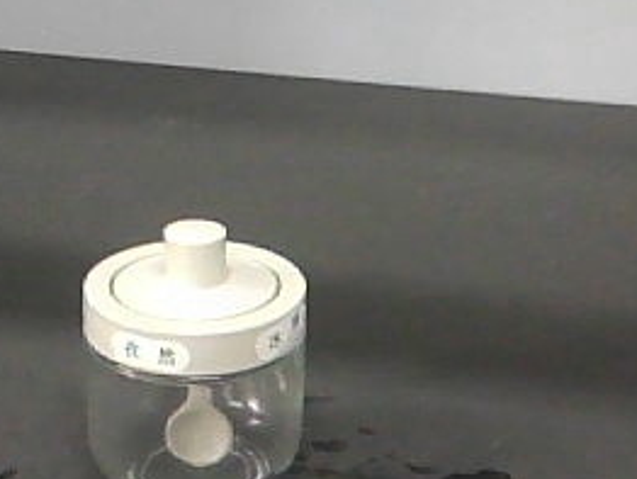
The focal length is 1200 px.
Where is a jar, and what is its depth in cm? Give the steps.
Position in the image: (195, 317)
Endpoints: (91, 367), (302, 367)
Apparent span = 302 − 91 = 211 px
Physical span ≈ 7.4 cm
Depth = focal length × physical span / apparent span = 1200 × 7.4 / 211 = 42.1 cm
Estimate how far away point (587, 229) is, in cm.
70.9
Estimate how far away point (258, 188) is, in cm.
75.2
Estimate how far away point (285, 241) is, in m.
0.674
